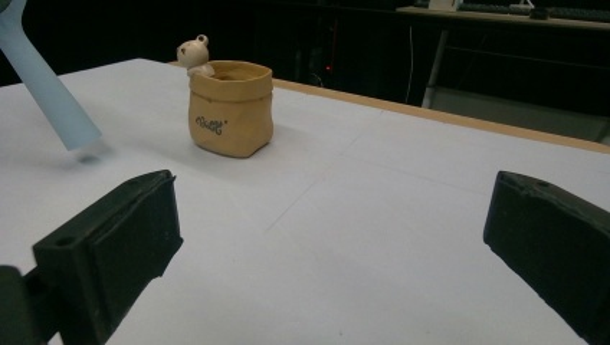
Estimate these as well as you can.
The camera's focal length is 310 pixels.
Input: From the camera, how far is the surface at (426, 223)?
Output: Somewhere near 9.1 inches.
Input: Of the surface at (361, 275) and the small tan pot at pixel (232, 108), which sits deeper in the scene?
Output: The small tan pot at pixel (232, 108) sits farther back.
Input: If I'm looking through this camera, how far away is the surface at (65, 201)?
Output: Its depth is about 9.5 inches.
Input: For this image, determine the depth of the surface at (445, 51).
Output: Close to 59.9 inches.
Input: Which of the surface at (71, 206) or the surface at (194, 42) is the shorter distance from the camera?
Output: The surface at (71, 206) is the nearer one.
